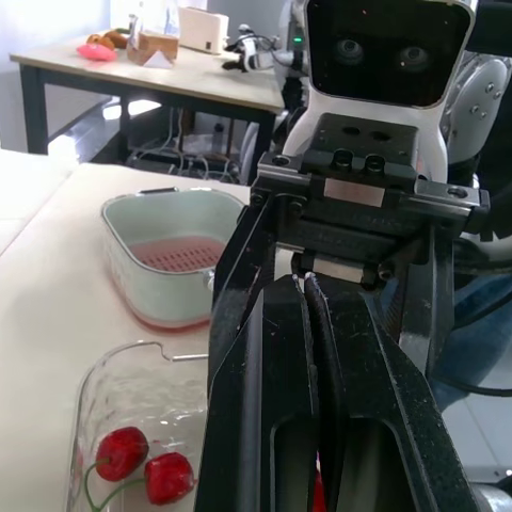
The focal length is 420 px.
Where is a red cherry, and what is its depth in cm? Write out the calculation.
Position in the image: (124, 448)
Edge pixels: (104, 438), (135, 469)
Apparent span = sqrt((135 - 104)^2 + (469 - 438)^2) = 44 px
True span: about 2.7 cm
Depth = focal length * true span / apparent span = 420 * 2.7 / 44 = 25.8 cm
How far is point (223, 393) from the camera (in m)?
0.063
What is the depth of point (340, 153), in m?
0.130
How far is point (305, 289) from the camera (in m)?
0.085
